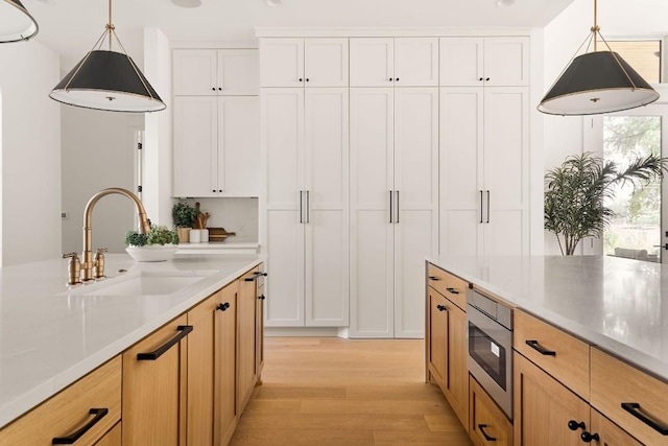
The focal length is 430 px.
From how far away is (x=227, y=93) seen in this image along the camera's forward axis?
14.2ft

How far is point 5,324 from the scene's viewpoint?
3.21 feet

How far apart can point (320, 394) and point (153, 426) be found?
1792 mm

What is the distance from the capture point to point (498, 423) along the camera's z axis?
1.62 meters

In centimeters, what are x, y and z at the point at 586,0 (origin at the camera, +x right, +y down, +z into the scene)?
(276, -244, 466)

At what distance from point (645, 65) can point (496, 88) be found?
207 centimetres

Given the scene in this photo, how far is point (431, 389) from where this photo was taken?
281cm

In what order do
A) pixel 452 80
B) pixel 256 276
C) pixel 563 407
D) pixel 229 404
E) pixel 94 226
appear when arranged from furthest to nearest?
1. pixel 94 226
2. pixel 452 80
3. pixel 256 276
4. pixel 229 404
5. pixel 563 407

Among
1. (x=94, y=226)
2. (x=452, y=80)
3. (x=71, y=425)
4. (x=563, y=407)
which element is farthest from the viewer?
(x=94, y=226)

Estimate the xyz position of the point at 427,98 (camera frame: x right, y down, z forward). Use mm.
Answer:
(883, -1174, 4023)

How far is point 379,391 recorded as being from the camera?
2803 mm

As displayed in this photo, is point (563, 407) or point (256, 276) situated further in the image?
point (256, 276)

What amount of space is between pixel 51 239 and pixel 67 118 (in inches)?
96.8

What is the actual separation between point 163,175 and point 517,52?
361cm

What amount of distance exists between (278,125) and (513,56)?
2320mm

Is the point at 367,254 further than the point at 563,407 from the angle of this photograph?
Yes

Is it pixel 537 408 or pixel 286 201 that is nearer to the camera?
pixel 537 408

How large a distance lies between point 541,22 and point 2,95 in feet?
16.7

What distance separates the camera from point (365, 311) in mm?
4055

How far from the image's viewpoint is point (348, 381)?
2.97 meters

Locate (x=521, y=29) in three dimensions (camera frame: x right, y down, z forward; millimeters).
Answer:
(1769, -1823, 4020)

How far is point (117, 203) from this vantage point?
20.8 feet

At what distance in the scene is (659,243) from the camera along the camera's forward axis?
4645 millimetres
